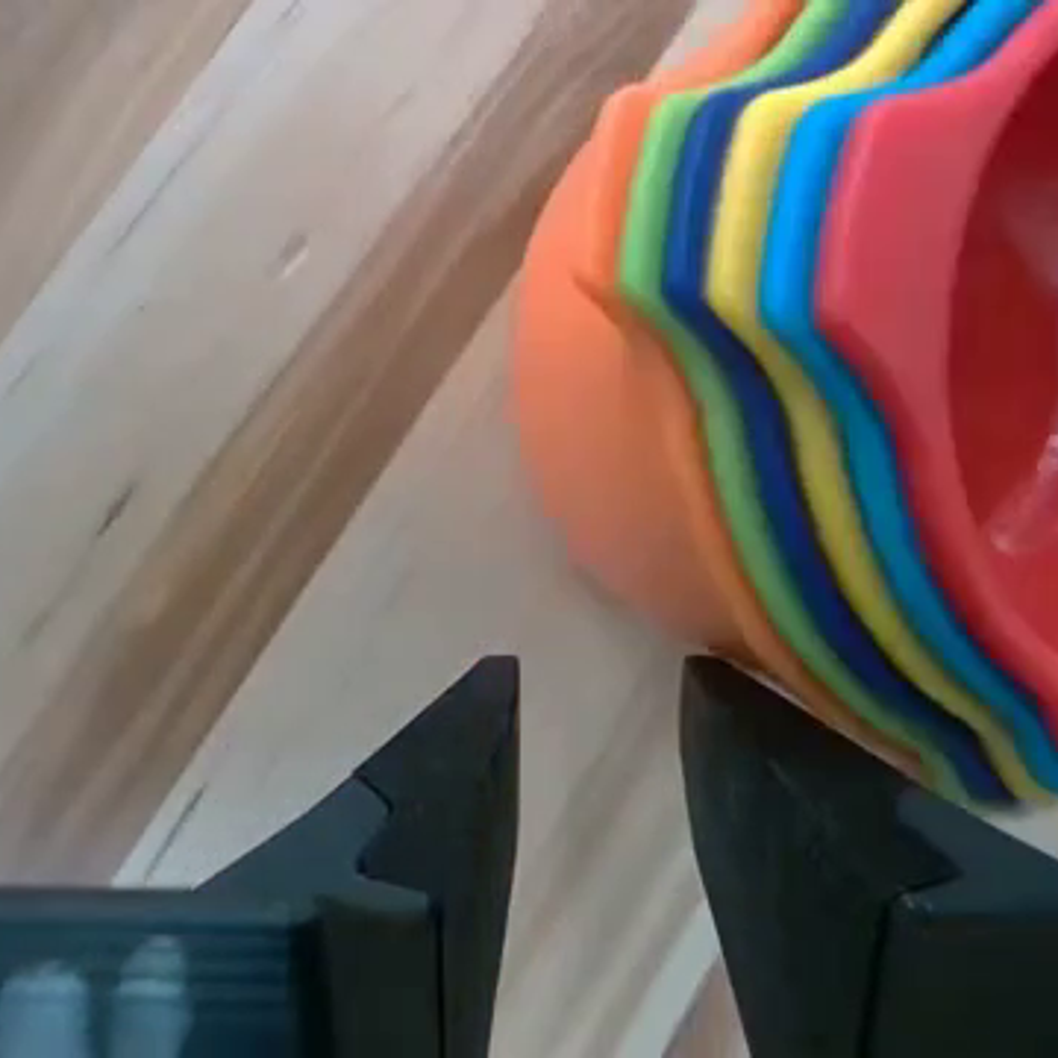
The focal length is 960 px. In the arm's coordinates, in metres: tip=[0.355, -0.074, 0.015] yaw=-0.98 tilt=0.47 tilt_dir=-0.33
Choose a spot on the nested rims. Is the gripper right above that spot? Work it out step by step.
Nested rims: at (830, 706)
Spot straight below the gripper: (531, 661)
Error right in the image ≈ 0.012 m
Error up in the image ≈ 0.002 m
Image right, in the arm's axes = (cos(yaw), sin(yaw)) = (cos(-0.98), sin(-0.98)) = (0.557, -0.830)
Image up, in the arm's axes = (-sin(yaw), cos(yaw)) = (0.830, 0.557)
Move = error right · image right + error up · image up = 0.012 · (0.557, -0.830) + 0.002 · (0.830, 0.557) = (0.008, -0.009) m
Target = tip + move = (0.355, -0.074) + (0.008, -0.009) = (0.363, -0.083) m
Distance to move = √(0.008² + (-0.009)²) = 0.012 m
Lined up (within 0.02 m)? 0.012 < 0.02, so yes
